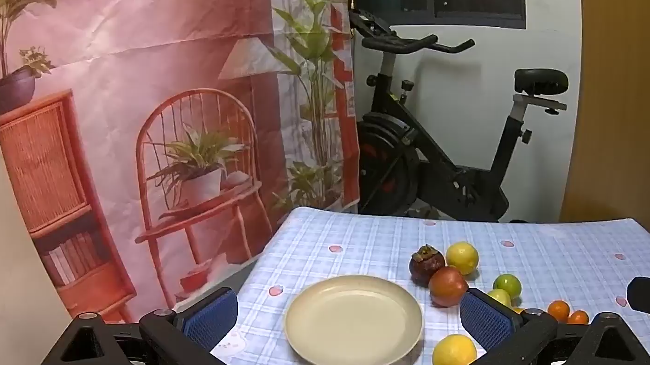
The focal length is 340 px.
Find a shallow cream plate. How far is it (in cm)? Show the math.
Pixel: (352, 324)
Edge pixels: (284, 326), (422, 321)
Span in pixels = √((422 - 284)² + (326 - 321)²) = 138 px
Real span ≈ 19.4 cm
Depth = focal length · real span / span in pixels = 340 · 19.4 / 138 = 47.8 cm
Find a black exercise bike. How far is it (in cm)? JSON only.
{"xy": [396, 177], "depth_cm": 154.2}
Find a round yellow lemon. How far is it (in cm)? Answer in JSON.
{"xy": [463, 256], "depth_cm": 55.1}
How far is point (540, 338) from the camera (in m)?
0.076
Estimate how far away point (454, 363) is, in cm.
36.2
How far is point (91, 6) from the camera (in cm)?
53.5
